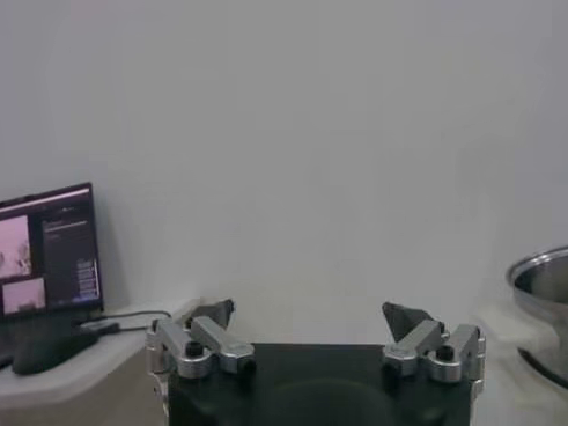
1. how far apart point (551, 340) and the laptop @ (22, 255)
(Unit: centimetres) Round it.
86 cm.
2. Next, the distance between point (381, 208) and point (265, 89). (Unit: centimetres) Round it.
30 cm.
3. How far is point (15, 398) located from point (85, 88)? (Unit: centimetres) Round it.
57 cm.
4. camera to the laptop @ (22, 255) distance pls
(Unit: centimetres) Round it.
76 cm.
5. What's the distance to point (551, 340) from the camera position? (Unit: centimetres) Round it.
31 cm.
